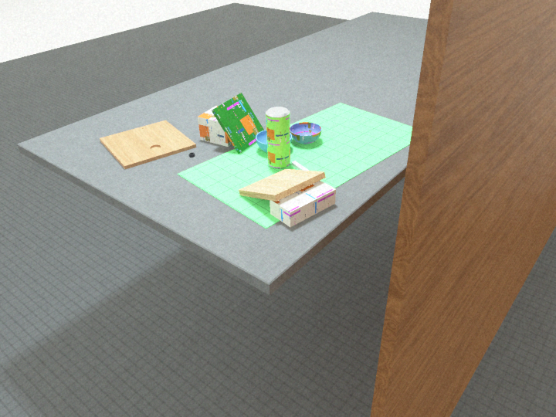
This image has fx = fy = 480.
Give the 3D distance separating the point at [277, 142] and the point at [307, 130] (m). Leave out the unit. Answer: 0.199
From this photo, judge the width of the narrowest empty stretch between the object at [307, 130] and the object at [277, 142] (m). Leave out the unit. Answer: 0.067
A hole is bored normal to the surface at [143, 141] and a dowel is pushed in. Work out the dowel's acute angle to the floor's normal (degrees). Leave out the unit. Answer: 0
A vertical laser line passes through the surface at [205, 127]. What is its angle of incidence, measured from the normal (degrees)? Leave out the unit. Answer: 90
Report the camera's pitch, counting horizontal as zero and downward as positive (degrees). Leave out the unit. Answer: 34
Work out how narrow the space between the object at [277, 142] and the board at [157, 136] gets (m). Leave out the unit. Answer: 0.206
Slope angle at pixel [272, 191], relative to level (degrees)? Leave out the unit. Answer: 20
